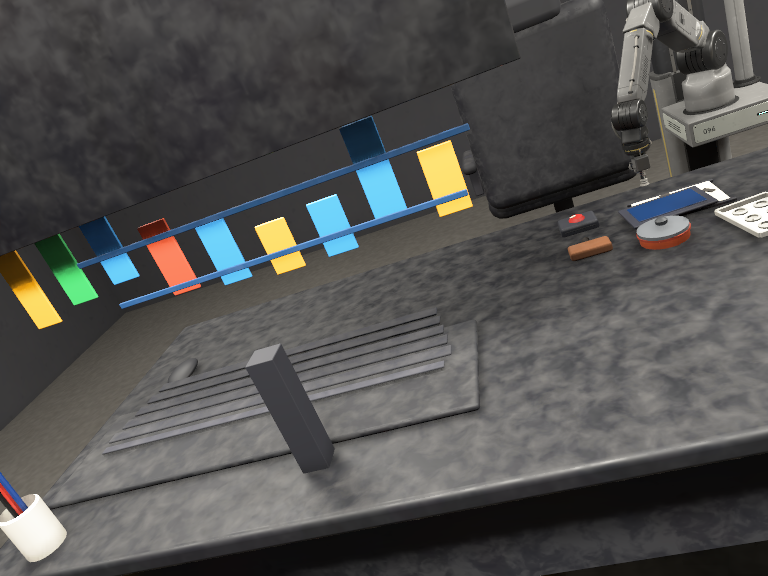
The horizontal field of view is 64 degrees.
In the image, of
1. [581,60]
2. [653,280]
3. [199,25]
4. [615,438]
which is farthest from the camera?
[581,60]

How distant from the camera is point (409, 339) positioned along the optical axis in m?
1.54

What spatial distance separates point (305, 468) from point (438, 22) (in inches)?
34.15

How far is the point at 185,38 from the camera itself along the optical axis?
0.94m

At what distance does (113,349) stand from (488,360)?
175.45 inches

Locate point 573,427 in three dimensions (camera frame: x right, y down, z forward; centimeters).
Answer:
(33.4, 24.6, 107.7)

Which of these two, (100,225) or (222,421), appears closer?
(100,225)

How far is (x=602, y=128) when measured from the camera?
8.764 ft

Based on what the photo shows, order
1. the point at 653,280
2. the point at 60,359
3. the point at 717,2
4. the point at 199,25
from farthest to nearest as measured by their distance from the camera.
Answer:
the point at 60,359
the point at 717,2
the point at 653,280
the point at 199,25

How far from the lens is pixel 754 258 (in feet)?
4.38

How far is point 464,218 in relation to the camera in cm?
470.2

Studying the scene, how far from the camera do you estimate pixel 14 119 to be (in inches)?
40.38

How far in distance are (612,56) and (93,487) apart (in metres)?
2.46

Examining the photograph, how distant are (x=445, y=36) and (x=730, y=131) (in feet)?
4.59

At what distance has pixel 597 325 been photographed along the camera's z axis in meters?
1.33

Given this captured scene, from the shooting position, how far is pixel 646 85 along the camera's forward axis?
1.62 metres

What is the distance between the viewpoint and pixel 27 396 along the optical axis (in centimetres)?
463.8

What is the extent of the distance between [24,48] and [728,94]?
1897mm

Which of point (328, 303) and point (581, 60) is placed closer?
point (328, 303)

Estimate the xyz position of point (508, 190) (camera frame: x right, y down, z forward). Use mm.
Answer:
(579, -453, 2840)

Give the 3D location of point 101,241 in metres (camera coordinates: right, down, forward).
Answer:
(-0.540, -0.089, 1.167)

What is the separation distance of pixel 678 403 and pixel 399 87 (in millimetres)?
698

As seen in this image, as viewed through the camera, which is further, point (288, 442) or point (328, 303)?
point (328, 303)
